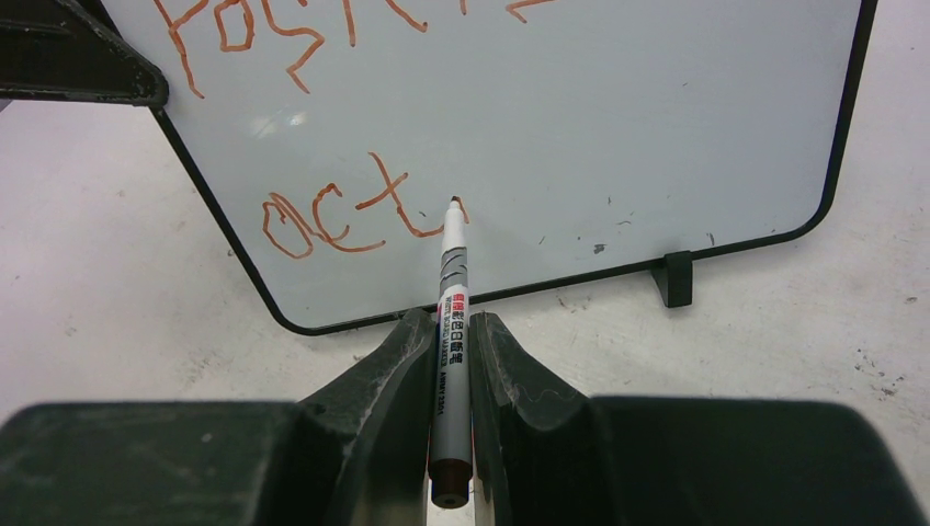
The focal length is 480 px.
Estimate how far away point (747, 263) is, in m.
0.27
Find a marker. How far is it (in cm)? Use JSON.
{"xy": [450, 433], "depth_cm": 10.4}
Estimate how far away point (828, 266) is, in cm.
25.9
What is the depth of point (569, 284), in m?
0.26
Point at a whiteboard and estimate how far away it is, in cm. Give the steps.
Position in the image: (624, 123)
Opposite edges: (188, 166), (838, 166)
Apparent span = 838 − 188 = 650 px
True span ≈ 30.6 cm
Depth = focal length × true span / apparent span = 480 × 30.6 / 650 = 22.6 cm
